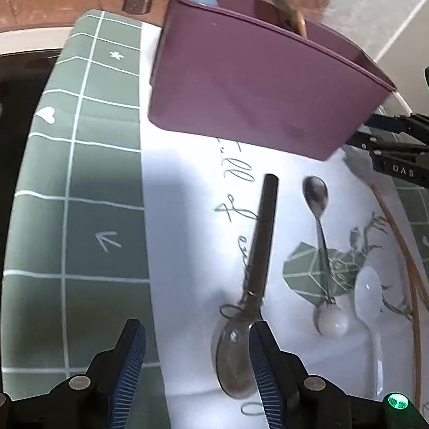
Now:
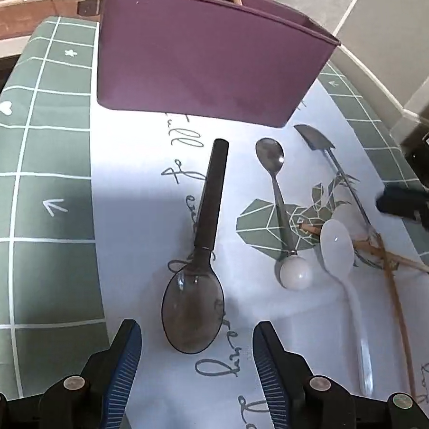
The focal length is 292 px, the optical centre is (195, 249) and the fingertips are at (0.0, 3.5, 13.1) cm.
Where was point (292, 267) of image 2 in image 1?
[329, 315]
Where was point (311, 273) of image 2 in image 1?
[347, 323]
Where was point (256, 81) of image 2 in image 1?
[311, 117]
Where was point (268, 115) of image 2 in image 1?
[315, 148]
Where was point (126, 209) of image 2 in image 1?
[180, 247]
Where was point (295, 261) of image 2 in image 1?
[333, 310]
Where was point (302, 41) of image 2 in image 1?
[360, 82]
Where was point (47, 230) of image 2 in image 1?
[101, 267]
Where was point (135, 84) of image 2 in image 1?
[189, 105]
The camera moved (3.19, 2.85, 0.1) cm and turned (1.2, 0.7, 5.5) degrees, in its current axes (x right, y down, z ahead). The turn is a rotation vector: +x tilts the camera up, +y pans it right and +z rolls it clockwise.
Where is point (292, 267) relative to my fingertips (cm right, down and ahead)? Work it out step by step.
In image 1: (329, 315)
Lens distortion: too large to triangulate
Estimated depth ≈ 17.7 cm
Right of the camera ≈ 6.1 cm
Down from the camera ≈ 1.1 cm
Offset = (right, down, depth) − fingertips = (6.1, 1.1, 17.7) − (0.0, 3.5, 13.1) = (6.1, -2.4, 4.6) cm
Between the fingers? no
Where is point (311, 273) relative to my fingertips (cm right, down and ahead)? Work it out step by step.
In image 1: (347, 323)
Lens distortion: too large to triangulate
Estimated depth ≈ 17.6 cm
Right of the camera ≈ 7.4 cm
Down from the camera ≈ 1.5 cm
Offset = (right, down, depth) − fingertips = (7.4, 1.5, 17.6) − (0.0, 3.5, 13.1) = (7.4, -2.0, 4.5) cm
Between the fingers? no
